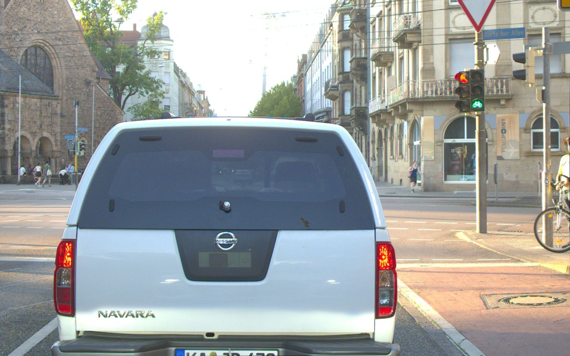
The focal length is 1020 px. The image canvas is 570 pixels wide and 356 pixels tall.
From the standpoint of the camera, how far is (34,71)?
261 feet

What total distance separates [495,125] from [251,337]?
152 ft

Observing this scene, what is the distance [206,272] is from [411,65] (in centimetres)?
5586

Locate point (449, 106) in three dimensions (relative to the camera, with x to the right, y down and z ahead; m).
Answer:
(8.35, -3.38, 50.91)

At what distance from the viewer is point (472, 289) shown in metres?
11.6

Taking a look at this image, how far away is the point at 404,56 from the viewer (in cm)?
6205

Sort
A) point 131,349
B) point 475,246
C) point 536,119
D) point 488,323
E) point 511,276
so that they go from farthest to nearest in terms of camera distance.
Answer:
point 536,119 > point 475,246 > point 511,276 > point 488,323 > point 131,349

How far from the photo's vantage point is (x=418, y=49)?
56203 mm

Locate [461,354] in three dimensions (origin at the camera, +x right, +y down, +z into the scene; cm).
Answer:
(143, 144, 818)

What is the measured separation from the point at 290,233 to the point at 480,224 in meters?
18.2

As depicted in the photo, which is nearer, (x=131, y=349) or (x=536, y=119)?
(x=131, y=349)

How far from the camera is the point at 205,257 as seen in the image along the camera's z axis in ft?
16.5

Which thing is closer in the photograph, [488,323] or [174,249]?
[174,249]

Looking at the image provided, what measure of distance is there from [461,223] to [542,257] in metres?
7.95

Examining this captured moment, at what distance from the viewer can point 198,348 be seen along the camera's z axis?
5052mm

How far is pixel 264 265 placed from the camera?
5.00m

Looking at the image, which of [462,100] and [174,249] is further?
[462,100]

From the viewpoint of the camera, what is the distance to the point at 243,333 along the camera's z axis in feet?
16.5

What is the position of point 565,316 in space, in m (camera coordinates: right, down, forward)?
(2.69, 1.34, 9.67)

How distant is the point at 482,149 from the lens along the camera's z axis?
61771 mm

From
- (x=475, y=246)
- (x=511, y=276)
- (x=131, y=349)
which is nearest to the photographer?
(x=131, y=349)

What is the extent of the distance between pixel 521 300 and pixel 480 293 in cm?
67

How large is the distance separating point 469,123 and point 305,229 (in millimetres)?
57907
